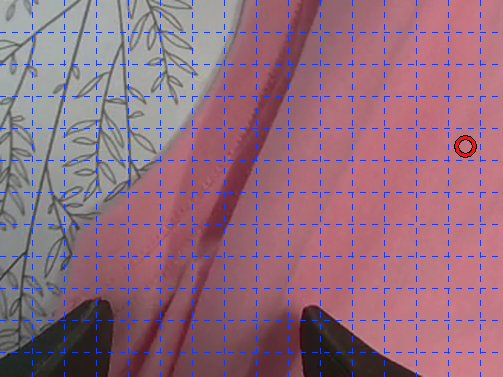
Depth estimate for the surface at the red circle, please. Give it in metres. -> 0.161
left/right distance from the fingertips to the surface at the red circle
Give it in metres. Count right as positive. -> +0.071
